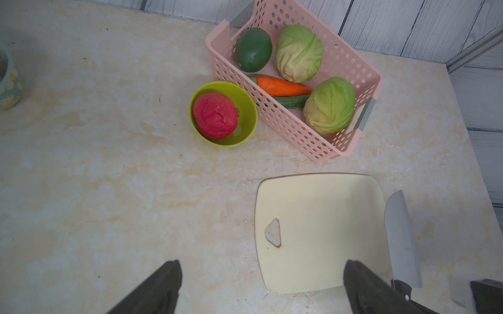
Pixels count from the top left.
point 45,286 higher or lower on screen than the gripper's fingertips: lower
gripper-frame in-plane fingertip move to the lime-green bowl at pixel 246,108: 18 mm to the left, then 30 mm up
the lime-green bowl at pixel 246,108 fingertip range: 263 mm
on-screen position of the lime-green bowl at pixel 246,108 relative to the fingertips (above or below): above
